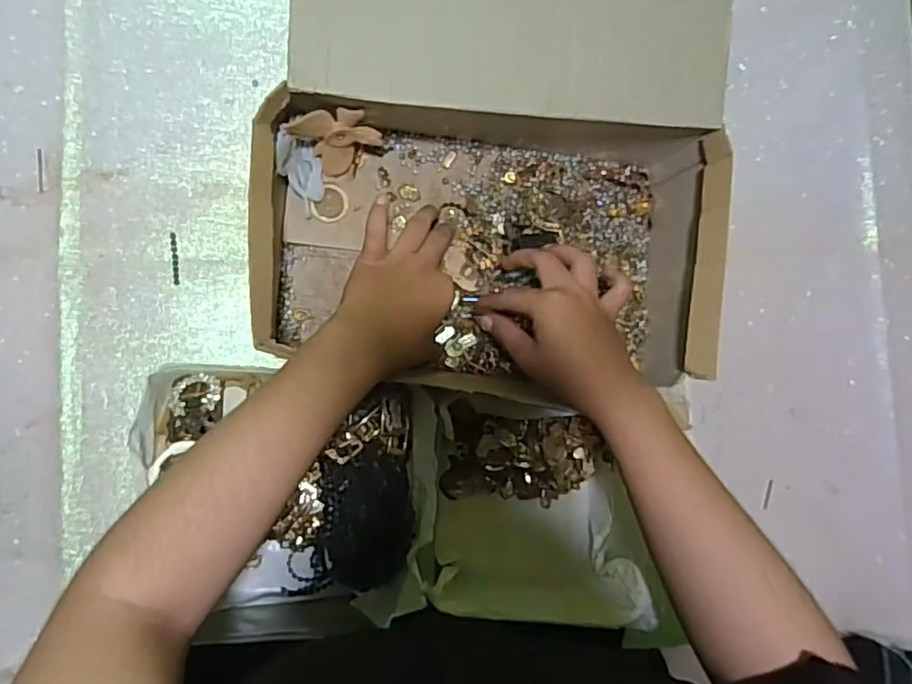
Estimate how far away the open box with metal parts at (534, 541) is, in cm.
48.8
